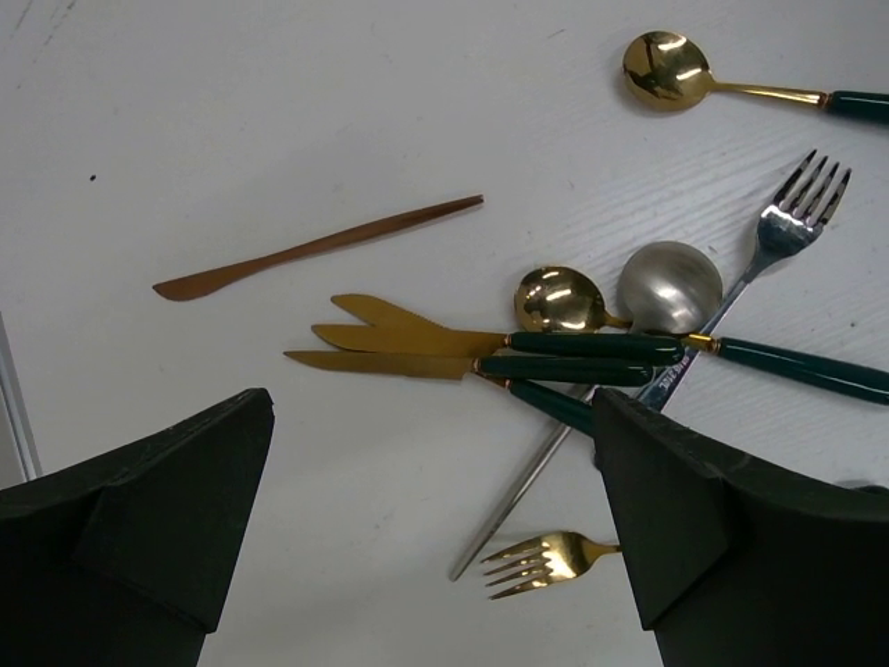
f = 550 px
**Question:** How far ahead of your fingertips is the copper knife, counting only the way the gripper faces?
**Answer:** 16.0 cm.

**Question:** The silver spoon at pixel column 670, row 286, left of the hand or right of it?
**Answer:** Right.

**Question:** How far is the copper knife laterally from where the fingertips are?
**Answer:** Left 6.7 cm.

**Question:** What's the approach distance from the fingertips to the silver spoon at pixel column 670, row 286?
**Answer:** 10.4 cm.

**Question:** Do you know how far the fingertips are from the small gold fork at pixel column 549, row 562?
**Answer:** 16.3 cm.

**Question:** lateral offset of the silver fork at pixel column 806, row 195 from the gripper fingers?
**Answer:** Right 17.8 cm.

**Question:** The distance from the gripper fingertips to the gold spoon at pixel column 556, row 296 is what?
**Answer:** 13.7 cm.

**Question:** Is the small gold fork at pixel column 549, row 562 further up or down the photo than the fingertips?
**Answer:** Down.

